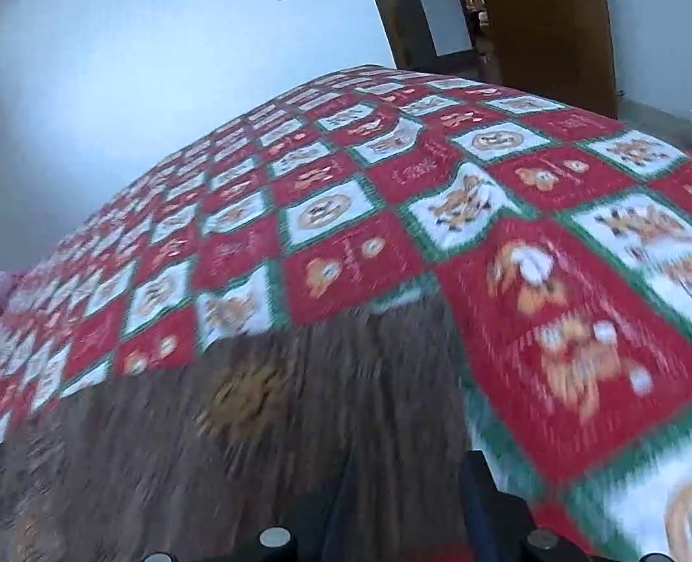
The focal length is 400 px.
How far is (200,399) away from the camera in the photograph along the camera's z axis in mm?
229

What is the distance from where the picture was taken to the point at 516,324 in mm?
179

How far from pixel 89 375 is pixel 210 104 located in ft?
6.099

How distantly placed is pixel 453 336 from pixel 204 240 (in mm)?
315

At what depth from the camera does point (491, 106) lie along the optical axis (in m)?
0.437

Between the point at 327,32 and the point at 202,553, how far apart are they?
7.208 feet

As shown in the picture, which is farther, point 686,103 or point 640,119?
point 640,119

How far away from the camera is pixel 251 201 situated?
451 millimetres

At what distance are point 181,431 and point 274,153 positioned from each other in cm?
45.4

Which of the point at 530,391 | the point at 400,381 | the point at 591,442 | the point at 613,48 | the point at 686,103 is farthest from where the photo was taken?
the point at 613,48

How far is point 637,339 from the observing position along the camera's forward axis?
0.145 m

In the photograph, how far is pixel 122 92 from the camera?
1.630 meters

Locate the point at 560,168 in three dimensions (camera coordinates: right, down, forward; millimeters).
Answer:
(165, -97, 277)

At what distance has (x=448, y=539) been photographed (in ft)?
0.390

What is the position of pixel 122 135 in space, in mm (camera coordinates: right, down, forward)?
(-1160, -799, 1733)

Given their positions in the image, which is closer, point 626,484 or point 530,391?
point 626,484

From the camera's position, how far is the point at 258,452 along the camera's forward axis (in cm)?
18.0
